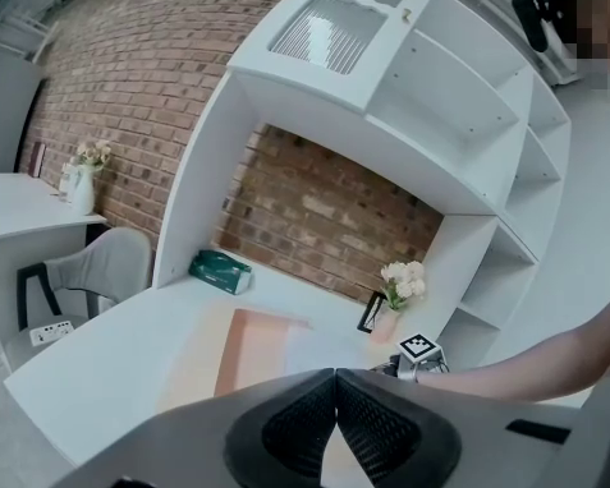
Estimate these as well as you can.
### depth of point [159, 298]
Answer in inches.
15 in.

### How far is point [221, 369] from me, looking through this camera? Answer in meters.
0.22 m.

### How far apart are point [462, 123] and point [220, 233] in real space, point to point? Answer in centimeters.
94 cm.

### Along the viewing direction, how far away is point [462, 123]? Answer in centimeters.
50 cm.

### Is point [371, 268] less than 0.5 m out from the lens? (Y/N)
N.

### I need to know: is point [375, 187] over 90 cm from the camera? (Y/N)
N.

